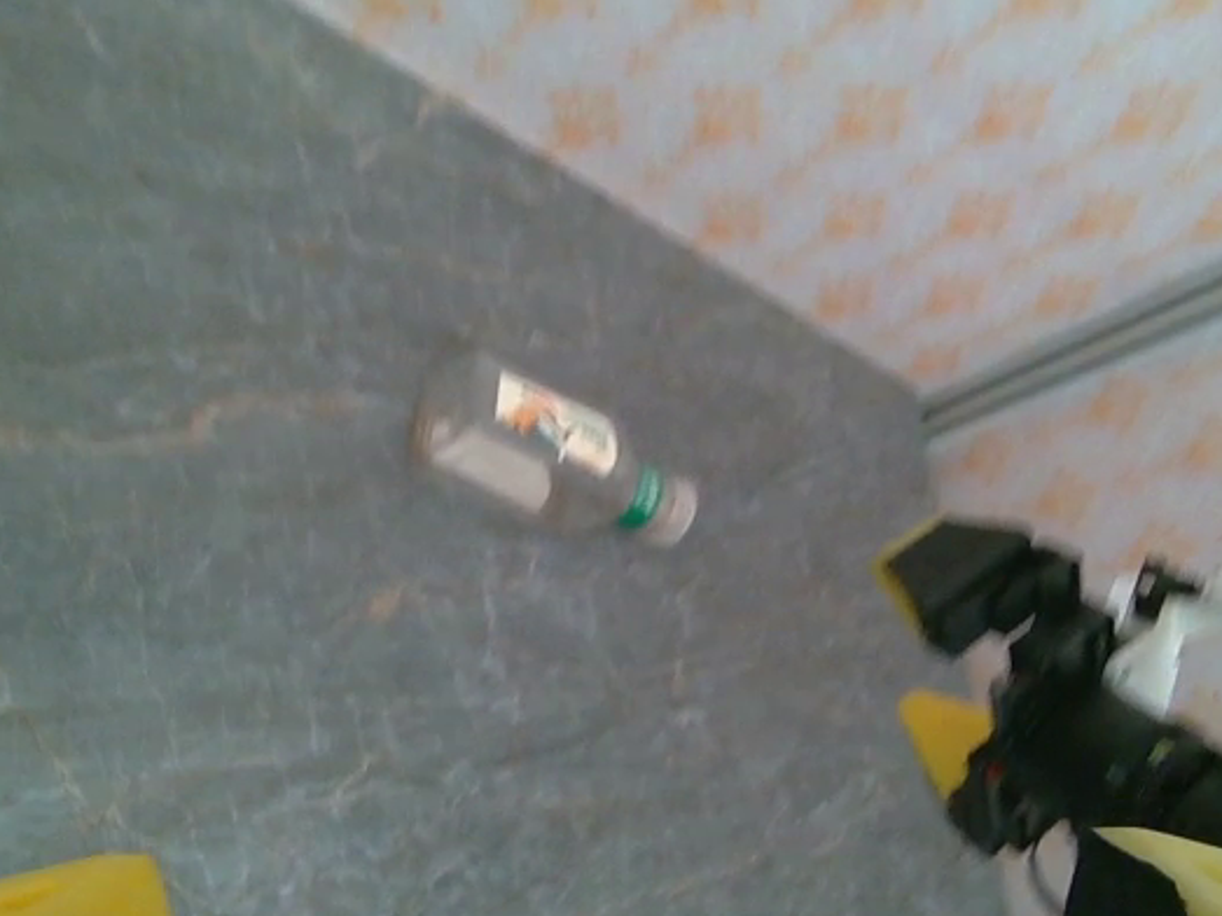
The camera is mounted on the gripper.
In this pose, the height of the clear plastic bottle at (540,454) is 2.4 inches.
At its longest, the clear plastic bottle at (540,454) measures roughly 6.5 inches.
